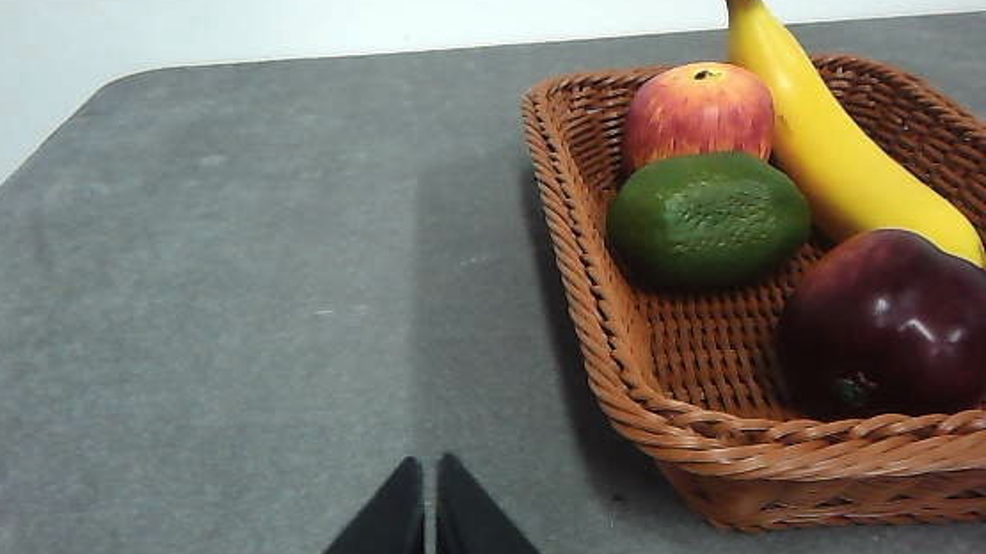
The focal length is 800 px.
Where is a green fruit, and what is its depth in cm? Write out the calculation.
Position in the image: (711, 219)
Edges: (608, 221), (809, 221)
Apparent span = 809 − 608 = 201 px
Physical span ≈ 8.0 cm
Distance from the camera = focal length × physical span / apparent span = 800 × 8.0 / 201 = 31.8 cm
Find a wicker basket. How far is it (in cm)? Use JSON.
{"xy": [684, 375], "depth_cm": 30.3}
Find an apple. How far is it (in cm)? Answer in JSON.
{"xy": [704, 107], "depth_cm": 36.3}
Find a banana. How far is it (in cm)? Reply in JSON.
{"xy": [857, 189], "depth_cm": 34.3}
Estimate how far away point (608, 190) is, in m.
0.434
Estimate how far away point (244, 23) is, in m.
0.689
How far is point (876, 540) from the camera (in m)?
0.249
